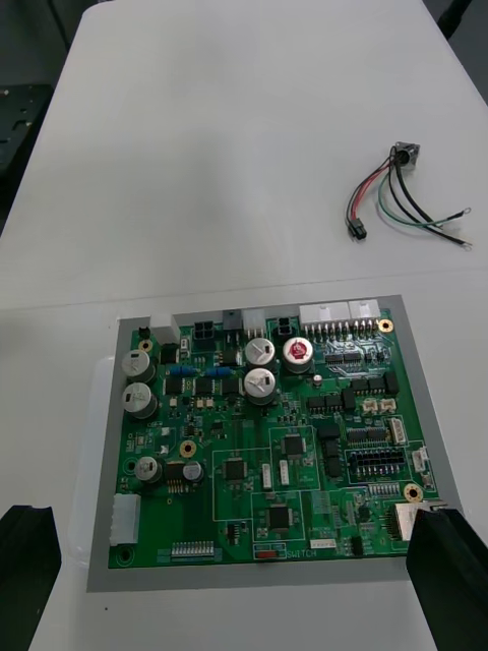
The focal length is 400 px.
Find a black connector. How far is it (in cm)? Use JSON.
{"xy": [356, 229], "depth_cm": 47.4}
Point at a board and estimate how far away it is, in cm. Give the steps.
Pixel: (314, 469)
Edges: (120, 449), (421, 431)
Size in the image = √((421 - 120)² + (449 - 431)²) = 302 px
True size ≈ 17.3 cm
Distance = focal length · true size / size in the image = 400 · 17.3 / 302 = 22.9 cm
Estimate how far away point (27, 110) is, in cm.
178.6
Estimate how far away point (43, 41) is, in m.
2.50
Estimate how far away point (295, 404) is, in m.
0.24
